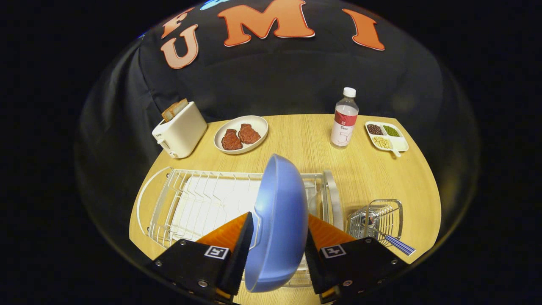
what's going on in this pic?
A gripper is holding a blue dish over a wooden table with a dish rack, a toaster, a bottle and some food on it, in front of a black curtain with orange letters.
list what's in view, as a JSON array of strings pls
["gripper", "blue dish", "wooden table", "dish rack", "toaster", "plate of reddish-brown food", "bottle", "white divided dish with food", "wire basket", "blue-handled utensils", "orange letters", "black curtain"]
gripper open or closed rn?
closed on a blue dish
Estimate the distance between the camera and the white cap seen at (349, 92). Tell me briefly.
Roughly 9.3 inches from the viewpoint.
How far off is the glossy blue round plate seen at (279, 224) from whoever took this picture? Tell me briefly.
Approximately 3.3 inches.
Can you measure pixel (330, 99) to the pale wooden table seen at (305, 135)? Tell me briefly.
Estimated: 10.1 inches.
